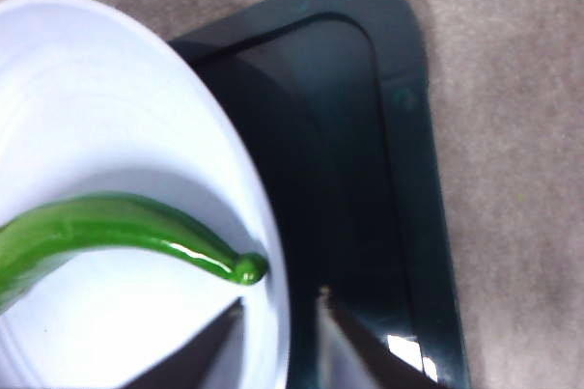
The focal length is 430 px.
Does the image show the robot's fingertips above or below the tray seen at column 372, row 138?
In the image, the robot's fingertips are below the tray seen at column 372, row 138.

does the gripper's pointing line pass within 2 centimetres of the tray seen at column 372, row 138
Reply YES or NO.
NO

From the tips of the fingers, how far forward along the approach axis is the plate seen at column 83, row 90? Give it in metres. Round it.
The plate seen at column 83, row 90 is 0.05 metres ahead.

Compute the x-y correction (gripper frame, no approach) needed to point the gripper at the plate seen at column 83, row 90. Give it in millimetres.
You'd move 71 millimetres left and 60 millimetres up.

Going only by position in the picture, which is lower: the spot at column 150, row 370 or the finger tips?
In the picture, the spot at column 150, row 370 appears lower than the finger tips.

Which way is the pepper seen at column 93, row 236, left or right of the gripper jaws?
The answer is left.

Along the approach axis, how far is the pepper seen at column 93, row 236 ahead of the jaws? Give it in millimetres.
17 millimetres in the pointing direction.

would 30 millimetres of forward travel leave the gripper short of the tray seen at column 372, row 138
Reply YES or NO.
NO

